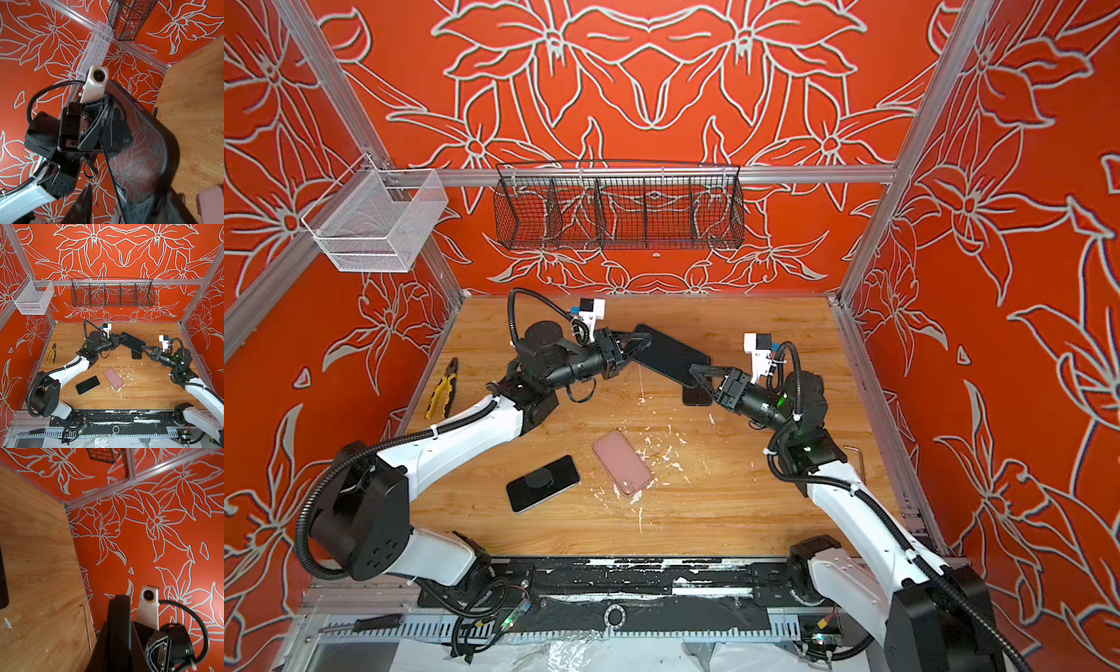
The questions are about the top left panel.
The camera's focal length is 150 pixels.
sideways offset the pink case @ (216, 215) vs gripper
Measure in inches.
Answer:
7.2 in right
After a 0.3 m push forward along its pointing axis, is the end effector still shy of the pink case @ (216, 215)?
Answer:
no
